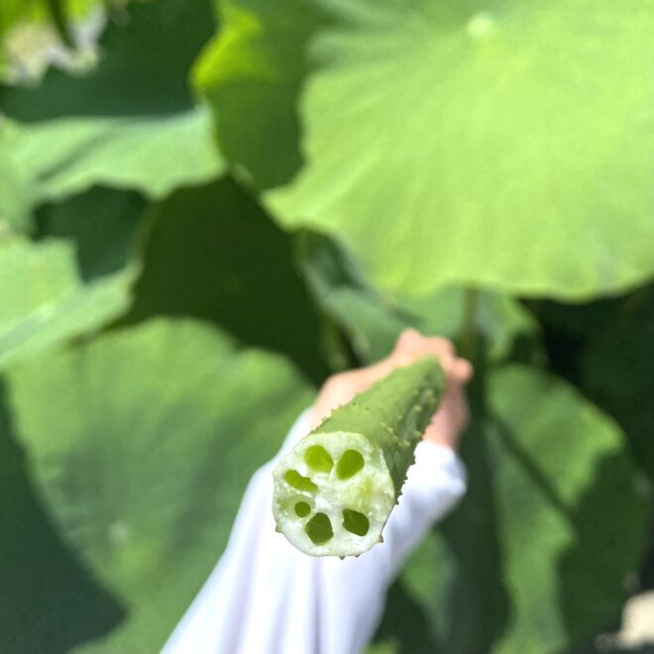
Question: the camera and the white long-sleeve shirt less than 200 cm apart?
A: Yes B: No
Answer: A

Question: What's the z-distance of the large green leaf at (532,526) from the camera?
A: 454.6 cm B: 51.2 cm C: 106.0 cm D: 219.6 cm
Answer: C

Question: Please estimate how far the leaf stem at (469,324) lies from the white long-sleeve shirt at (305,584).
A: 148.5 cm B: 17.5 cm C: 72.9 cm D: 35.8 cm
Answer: D

